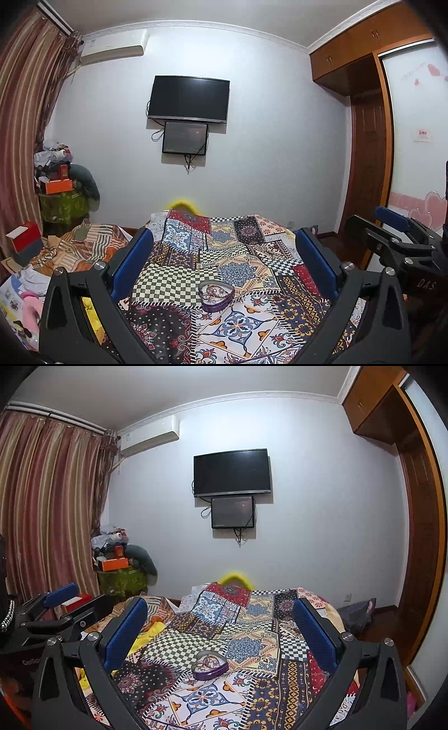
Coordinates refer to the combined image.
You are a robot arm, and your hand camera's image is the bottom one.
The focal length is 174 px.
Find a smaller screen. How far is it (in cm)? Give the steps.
Location: (232, 512)
Endpoints: (211, 512), (253, 511)
Apparent size = √((253 − 211)² + (512 − 511)²) = 42 px
Real size ≈ 38.7 cm
Distance = focal length × real size / apparent size = 174 × 38.7 / 42 = 160.3 cm
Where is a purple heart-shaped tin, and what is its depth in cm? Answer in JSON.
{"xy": [210, 665], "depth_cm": 40.0}
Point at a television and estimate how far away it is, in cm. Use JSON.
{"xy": [232, 472], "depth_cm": 148.7}
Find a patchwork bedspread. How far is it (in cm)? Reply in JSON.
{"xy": [243, 635], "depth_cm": 56.7}
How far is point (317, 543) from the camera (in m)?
1.433
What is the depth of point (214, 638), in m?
0.589
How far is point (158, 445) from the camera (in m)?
1.725
